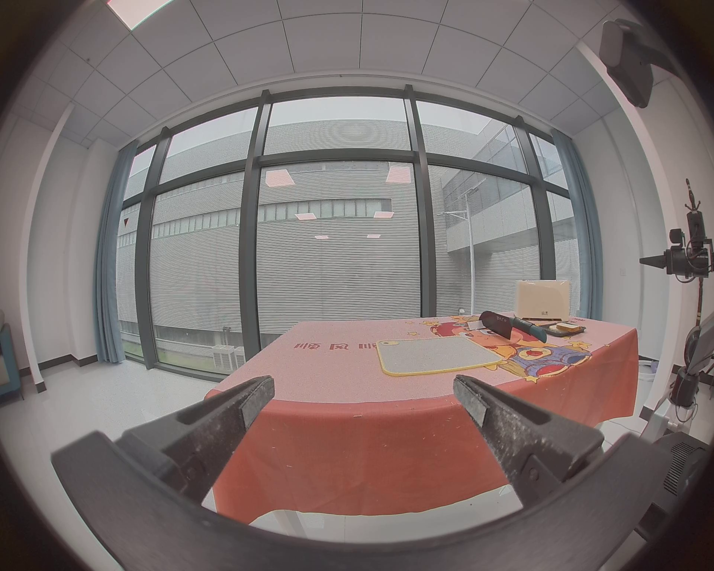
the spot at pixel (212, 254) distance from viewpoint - 1.6 m.
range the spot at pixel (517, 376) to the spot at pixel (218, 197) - 2.3 m.
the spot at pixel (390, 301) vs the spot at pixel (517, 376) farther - The spot at pixel (390, 301).
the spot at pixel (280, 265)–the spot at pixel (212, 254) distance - 0.7 m.
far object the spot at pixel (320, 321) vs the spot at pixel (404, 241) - The spot at pixel (404, 241).
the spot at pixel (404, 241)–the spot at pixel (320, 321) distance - 1.1 m.
